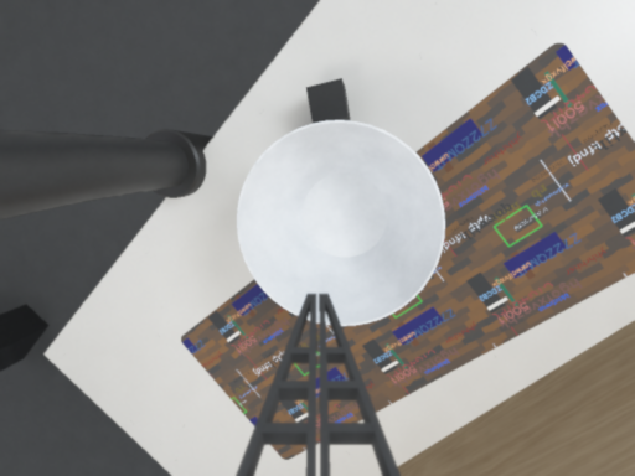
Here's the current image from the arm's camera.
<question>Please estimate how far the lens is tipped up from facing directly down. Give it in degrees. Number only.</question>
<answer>17</answer>
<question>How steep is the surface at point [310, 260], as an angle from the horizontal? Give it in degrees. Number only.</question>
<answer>58</answer>
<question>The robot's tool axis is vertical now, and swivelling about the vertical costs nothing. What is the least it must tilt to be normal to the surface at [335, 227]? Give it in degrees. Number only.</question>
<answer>0</answer>
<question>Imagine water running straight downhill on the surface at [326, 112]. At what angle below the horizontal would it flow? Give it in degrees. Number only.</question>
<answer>0</answer>
